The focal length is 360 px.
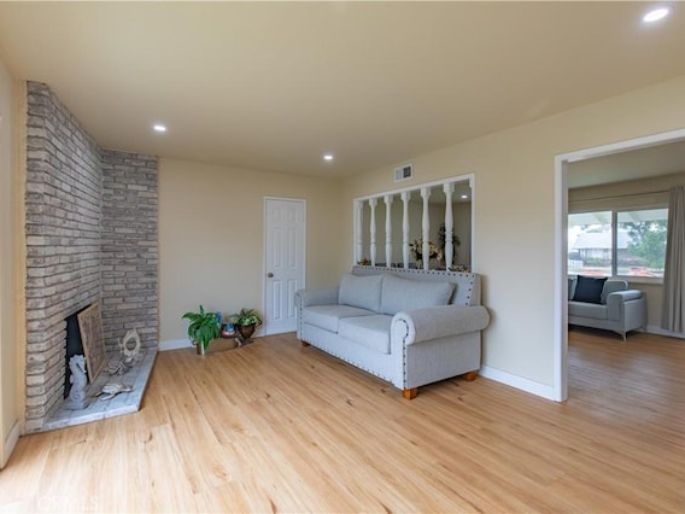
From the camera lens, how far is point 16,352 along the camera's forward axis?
235 cm

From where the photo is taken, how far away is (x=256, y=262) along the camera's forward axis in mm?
5096

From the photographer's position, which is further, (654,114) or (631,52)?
(654,114)

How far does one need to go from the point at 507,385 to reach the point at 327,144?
2953 millimetres

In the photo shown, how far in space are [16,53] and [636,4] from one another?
3.23 meters

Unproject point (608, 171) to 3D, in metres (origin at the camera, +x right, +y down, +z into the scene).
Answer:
(3.62, -1.16, 4.87)

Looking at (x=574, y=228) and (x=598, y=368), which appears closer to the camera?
(x=598, y=368)

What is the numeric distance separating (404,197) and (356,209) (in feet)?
3.59

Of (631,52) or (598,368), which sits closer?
(631,52)

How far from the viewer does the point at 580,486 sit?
1890 millimetres

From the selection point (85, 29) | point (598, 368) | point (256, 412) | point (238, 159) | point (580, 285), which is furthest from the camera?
point (580, 285)

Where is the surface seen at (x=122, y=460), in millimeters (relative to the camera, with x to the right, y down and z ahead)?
(-1299, 1201, 2166)

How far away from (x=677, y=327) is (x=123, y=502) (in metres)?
6.67

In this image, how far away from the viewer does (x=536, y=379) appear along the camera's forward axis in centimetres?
314

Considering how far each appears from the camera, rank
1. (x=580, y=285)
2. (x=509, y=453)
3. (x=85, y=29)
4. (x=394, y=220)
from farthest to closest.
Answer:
(x=394, y=220), (x=580, y=285), (x=509, y=453), (x=85, y=29)

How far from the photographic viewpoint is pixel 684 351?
14.5 feet

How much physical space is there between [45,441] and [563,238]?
4022mm

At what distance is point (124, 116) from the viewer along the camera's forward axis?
3.08 m

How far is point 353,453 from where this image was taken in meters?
2.24

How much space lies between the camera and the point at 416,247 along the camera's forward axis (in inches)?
185

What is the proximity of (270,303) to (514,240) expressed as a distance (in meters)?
3.34

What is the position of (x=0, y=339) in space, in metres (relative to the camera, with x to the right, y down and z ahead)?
(-1.94, 0.47, 2.10)

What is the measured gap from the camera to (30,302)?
2391 mm
